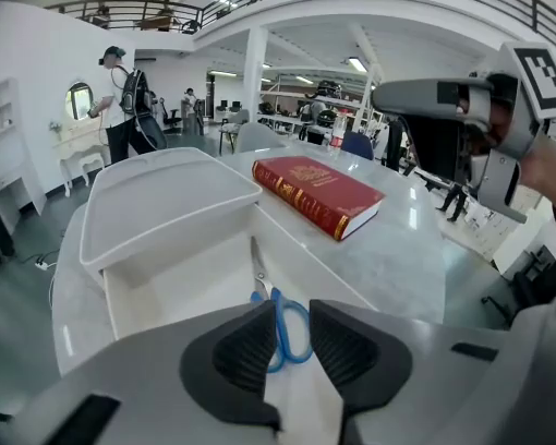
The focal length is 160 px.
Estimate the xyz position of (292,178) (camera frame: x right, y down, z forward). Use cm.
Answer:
(3.0, -9.2, 33.5)

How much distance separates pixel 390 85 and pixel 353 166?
0.609 meters

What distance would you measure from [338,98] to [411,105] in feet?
8.410

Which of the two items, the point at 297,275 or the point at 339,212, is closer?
the point at 297,275

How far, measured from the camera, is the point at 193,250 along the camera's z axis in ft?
0.570

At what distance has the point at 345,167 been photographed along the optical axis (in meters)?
0.615

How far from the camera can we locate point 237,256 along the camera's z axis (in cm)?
20.5

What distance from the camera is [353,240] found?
26.9cm

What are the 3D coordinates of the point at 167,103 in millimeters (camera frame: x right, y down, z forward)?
(-3100, -3230, 3525)

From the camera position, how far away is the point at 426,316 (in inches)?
6.14

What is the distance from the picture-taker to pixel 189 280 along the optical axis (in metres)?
0.168

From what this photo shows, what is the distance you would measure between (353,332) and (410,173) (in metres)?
1.984

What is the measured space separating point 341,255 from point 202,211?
0.202m

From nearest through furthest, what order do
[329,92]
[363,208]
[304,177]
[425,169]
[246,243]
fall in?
[425,169] < [246,243] < [363,208] < [304,177] < [329,92]

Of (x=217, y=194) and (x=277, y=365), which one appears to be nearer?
(x=277, y=365)

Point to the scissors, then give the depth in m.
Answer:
(261, 269), 0.194 m

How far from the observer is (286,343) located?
12.6 centimetres

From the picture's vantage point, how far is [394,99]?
0.103 m
